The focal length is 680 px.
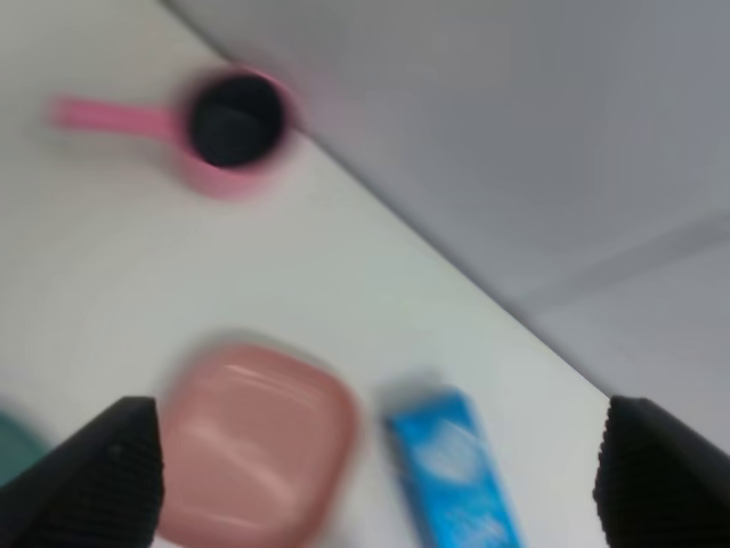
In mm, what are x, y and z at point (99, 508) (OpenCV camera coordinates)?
(-35, 31, 93)

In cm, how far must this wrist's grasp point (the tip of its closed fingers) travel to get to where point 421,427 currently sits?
34.8

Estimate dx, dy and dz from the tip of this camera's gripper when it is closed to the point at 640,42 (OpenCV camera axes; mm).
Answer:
(114, -131, 177)

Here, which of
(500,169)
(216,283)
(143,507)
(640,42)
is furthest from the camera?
(216,283)

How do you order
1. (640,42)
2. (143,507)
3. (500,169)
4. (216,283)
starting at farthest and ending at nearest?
(216,283) > (500,169) > (640,42) > (143,507)

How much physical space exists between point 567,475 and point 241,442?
25.4 cm

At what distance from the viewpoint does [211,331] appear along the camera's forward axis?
18.76 inches

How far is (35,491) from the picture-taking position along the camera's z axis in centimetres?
8.5

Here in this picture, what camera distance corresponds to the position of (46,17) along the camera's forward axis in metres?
0.514

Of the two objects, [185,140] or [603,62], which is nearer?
[603,62]

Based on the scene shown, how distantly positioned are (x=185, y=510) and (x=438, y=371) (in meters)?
0.204

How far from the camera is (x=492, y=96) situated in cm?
37.6

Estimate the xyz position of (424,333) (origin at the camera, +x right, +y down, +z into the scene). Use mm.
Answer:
(48, 43, 529)

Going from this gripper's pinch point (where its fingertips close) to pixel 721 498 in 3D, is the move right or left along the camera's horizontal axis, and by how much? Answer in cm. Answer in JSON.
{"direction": "right", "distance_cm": 4.0}

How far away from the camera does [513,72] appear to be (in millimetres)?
353

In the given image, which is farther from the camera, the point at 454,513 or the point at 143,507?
the point at 454,513

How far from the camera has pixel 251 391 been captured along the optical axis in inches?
18.58

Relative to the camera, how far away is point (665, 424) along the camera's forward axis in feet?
0.349

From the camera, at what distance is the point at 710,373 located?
0.465 meters

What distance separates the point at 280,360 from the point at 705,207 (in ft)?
0.927

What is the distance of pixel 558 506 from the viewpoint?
20.58 inches

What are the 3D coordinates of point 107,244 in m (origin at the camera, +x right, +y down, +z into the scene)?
(-0.175, -0.023, 0.475)

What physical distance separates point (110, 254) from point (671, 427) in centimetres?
43.0

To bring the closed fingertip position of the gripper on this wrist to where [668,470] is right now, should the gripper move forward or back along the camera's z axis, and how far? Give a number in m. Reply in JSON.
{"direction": "back", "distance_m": 0.022}

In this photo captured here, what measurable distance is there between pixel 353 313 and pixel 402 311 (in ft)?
0.131

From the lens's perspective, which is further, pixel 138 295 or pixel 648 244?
pixel 138 295

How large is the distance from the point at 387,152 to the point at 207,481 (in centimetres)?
25.5
